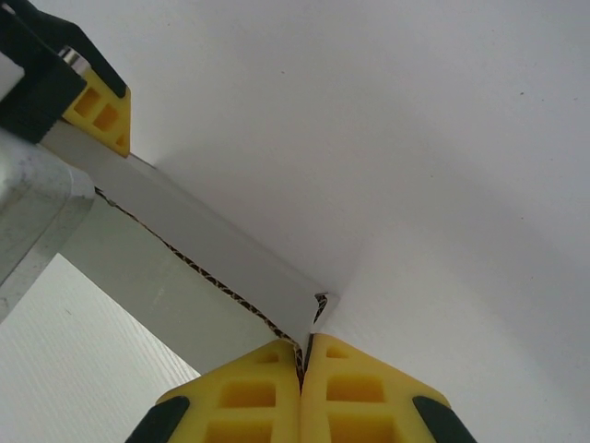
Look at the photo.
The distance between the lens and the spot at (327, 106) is 9 inches.
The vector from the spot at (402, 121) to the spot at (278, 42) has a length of 4 inches.
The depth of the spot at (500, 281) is 8 inches.
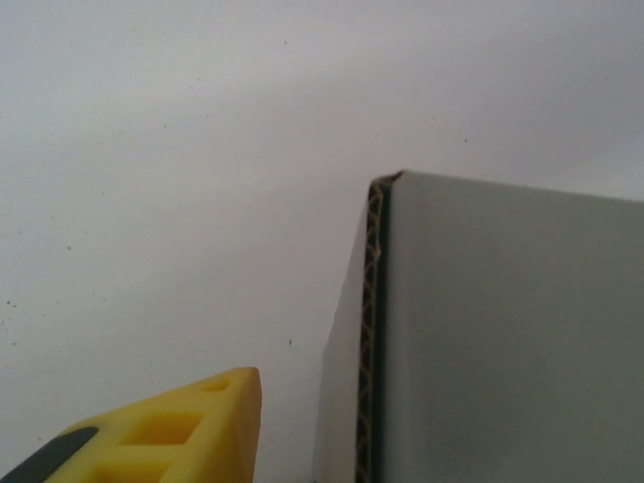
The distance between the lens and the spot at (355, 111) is 8 inches.
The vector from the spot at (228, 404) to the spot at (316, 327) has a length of 3 inches.
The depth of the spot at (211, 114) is 7 inches.
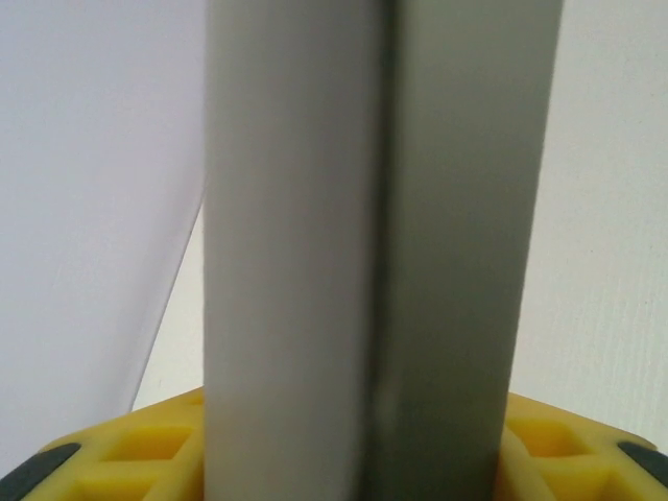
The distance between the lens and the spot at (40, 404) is 18 inches.
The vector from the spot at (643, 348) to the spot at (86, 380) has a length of 21 inches.
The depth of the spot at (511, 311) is 2 inches.
